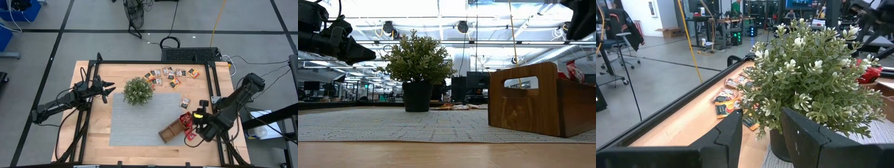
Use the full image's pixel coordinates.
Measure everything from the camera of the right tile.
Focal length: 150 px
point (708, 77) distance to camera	8.6 ft
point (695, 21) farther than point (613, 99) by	5.8 ft
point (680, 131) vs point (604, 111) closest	Point (680, 131)
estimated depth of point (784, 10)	3.7 ft
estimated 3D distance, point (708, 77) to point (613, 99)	4.3 ft
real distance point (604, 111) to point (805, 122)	7.7 ft
